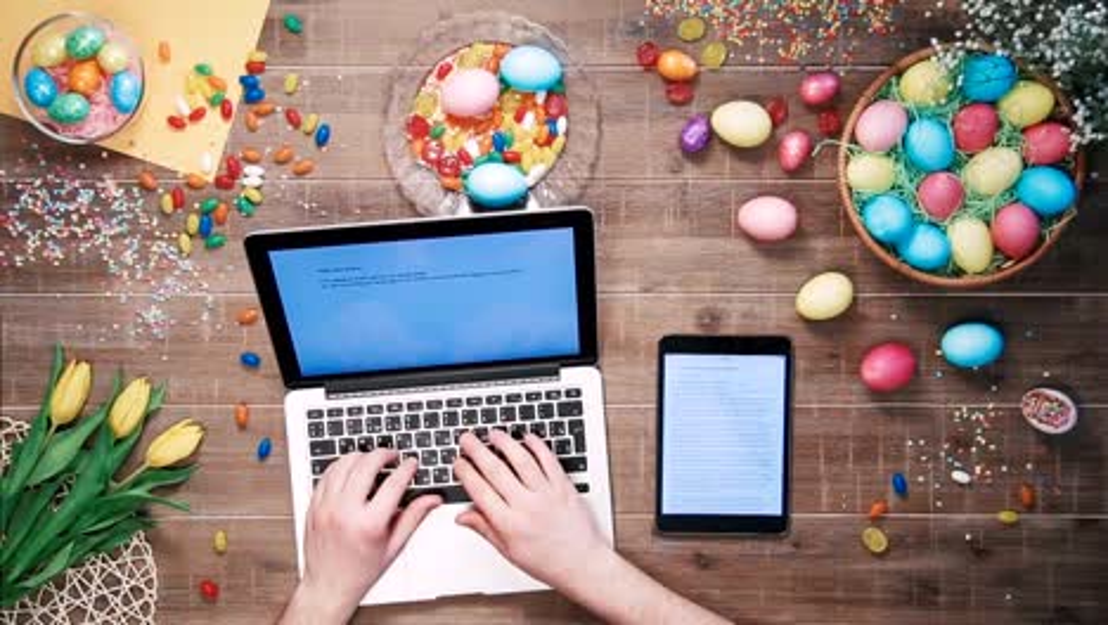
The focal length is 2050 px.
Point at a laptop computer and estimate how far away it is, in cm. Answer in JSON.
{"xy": [436, 365], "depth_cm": 201.6}
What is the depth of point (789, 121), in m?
2.050
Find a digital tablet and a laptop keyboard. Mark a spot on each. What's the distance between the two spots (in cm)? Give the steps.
Digital tablet: pixel (723, 434), depth ≈ 206.6 cm
Laptop keyboard: pixel (446, 429), depth ≈ 202.5 cm
Difference in the image plane ≈ 27.7 cm
Depth difference = 206.6 - 202.5 = 4.1 cm
Total distance = sqrt(difference in the image plane^2 + depth difference^2) = sqrt(27.7^2 + 4.1^2) = 28.0 cm
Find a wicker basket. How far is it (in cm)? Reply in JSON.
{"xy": [900, 263], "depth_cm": 200.0}
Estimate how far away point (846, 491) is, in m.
2.085
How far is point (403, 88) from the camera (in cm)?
204.7
